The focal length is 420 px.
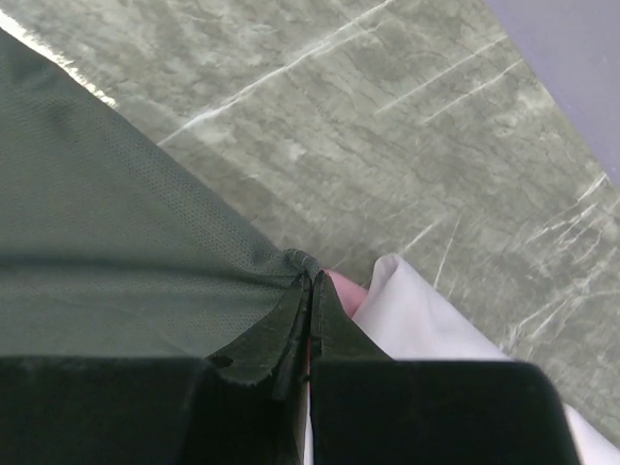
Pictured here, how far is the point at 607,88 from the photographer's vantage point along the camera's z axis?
0.716ft

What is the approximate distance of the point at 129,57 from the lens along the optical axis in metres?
0.180

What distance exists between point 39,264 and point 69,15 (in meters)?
0.102

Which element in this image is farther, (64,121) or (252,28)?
(252,28)

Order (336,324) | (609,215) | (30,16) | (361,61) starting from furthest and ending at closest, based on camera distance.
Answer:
(609,215)
(361,61)
(30,16)
(336,324)

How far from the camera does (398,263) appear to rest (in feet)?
0.643

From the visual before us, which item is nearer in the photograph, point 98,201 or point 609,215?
point 98,201

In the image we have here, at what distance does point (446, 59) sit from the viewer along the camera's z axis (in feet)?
0.723

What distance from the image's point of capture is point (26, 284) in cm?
17.6

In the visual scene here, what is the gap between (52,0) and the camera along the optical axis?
170mm

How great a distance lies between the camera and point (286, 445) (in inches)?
2.51

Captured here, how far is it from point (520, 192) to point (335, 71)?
13.3 cm

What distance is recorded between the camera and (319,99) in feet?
0.671

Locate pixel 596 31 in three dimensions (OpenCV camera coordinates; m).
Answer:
(0.141, -0.099, 0.197)

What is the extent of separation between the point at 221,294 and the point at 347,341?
0.114 meters

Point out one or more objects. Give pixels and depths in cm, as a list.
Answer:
- folded white t-shirt (426,314): 20.1 cm

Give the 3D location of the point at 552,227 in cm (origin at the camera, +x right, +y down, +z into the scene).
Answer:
(15.3, -0.3, 25.5)

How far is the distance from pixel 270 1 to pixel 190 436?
0.660 ft
